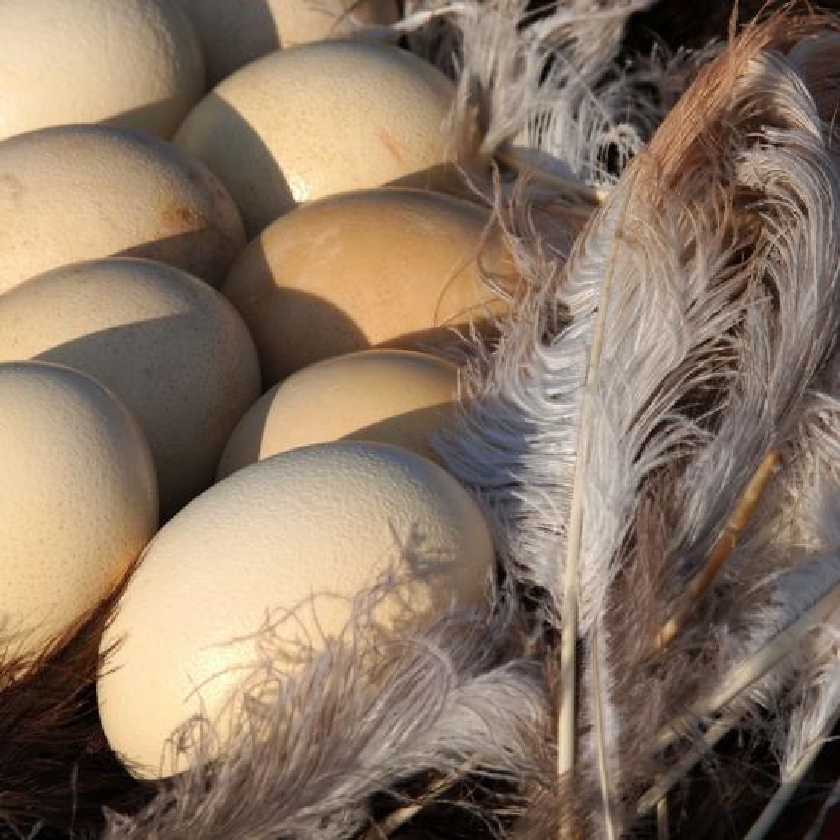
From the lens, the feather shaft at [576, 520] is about 84 cm away.
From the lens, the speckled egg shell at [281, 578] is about 80 cm away.
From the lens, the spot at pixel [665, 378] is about 90 cm away.
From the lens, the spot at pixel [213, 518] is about 82 cm away.
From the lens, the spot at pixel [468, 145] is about 113 cm away.
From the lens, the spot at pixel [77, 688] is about 85 cm away.
